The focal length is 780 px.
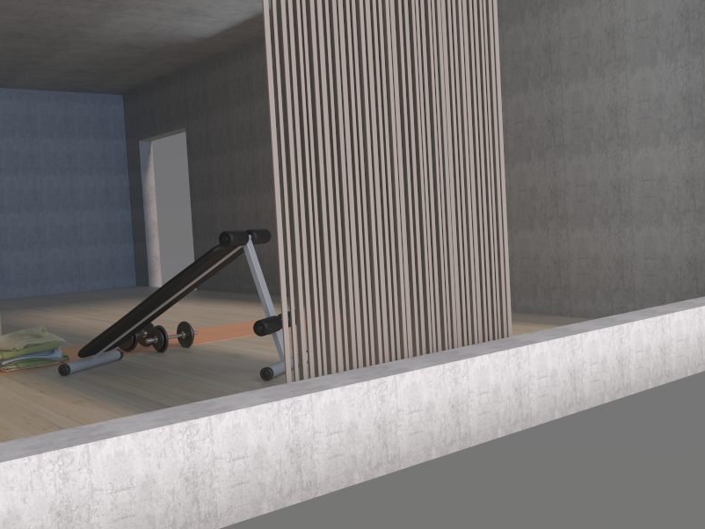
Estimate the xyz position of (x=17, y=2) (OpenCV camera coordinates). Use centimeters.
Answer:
(-283, -222, 656)

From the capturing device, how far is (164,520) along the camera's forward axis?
6.60 ft

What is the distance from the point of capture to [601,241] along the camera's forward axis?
526cm

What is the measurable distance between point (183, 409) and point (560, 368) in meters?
1.54

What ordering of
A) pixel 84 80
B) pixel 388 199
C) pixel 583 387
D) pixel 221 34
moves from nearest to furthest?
1. pixel 388 199
2. pixel 583 387
3. pixel 221 34
4. pixel 84 80

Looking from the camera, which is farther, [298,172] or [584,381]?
[584,381]

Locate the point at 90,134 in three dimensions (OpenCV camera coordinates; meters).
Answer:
(-3.68, -1.84, 10.95)

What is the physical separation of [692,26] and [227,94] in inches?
218

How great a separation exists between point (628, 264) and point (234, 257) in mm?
2601

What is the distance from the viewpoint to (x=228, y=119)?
8.97 m

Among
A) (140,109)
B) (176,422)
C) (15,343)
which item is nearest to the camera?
(176,422)

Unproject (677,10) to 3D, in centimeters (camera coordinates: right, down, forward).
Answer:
(196, -154, 472)

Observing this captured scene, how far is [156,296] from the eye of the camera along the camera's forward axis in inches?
162

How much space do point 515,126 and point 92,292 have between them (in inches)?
271

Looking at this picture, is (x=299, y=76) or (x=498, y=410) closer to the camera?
(x=299, y=76)

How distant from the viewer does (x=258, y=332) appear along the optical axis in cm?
386

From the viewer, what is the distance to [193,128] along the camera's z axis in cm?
963

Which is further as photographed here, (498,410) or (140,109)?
(140,109)

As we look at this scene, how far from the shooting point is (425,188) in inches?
113

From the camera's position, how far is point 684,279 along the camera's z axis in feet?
15.8

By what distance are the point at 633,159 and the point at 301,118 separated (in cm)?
317

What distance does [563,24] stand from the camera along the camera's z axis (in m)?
5.35

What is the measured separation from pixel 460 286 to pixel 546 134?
114 inches
